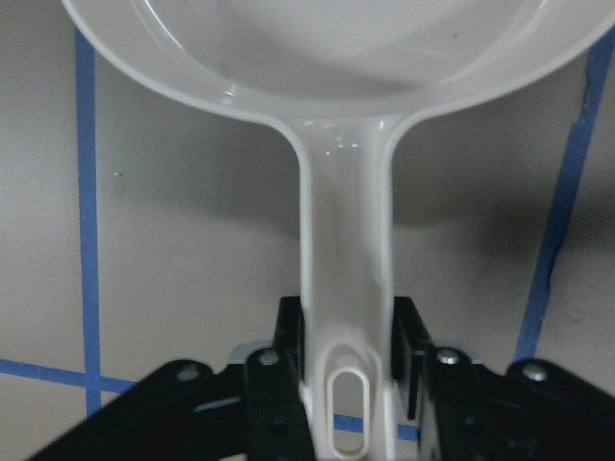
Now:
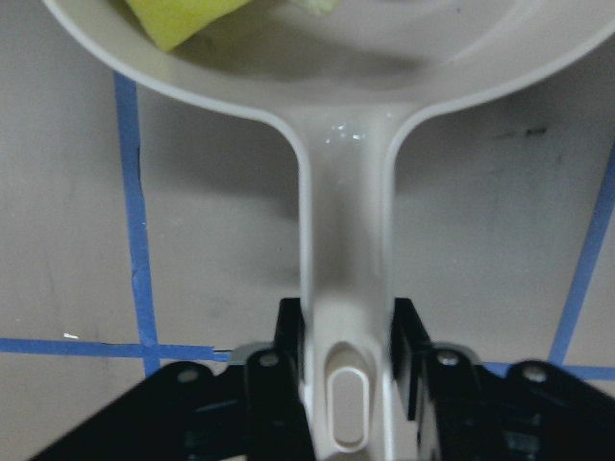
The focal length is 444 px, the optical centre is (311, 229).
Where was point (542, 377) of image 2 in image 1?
on the gripper
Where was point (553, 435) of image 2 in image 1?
on the gripper
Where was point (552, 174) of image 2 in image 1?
out of view
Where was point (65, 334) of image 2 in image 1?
hidden
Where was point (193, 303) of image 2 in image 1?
hidden
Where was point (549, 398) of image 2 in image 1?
on the gripper
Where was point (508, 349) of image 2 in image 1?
out of view
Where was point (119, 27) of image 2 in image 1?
out of view
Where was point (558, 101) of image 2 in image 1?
out of view
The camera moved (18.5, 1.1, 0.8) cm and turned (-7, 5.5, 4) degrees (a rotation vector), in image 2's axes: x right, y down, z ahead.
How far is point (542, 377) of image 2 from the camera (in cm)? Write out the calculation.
Match in image 1: it moves with the camera, so can't triangulate
Depth by eye: about 10.2 cm
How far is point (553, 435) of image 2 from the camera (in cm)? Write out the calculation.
Match in image 1: it moves with the camera, so can't triangulate
Depth by eye: about 9.6 cm
